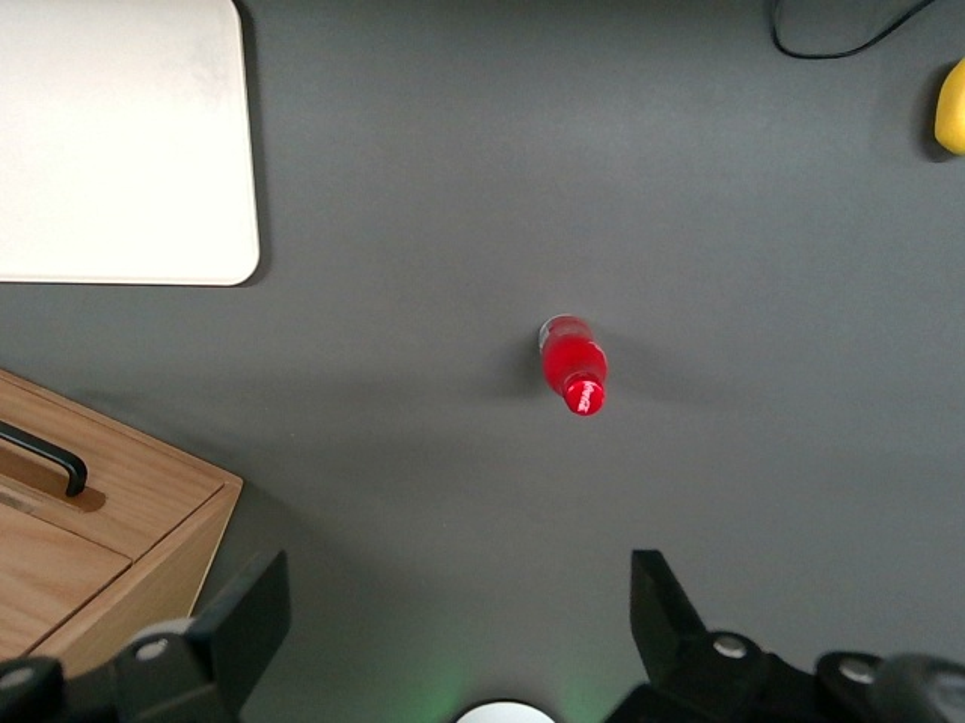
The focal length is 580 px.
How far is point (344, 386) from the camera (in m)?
0.607
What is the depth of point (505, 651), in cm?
68.3
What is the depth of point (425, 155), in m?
0.548
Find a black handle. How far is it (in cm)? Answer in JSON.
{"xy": [15, 436], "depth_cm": 49.1}
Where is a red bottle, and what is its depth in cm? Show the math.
Position in the image: (575, 360)
Edge pixels: (545, 379), (602, 350)
Span in the image = sqrt((602 - 545)^2 + (379 - 350)^2) = 64 px
Actual span: about 5.0 cm
Depth = focal length * actual span / span in the image = 580 * 5.0 / 64 = 45.3 cm
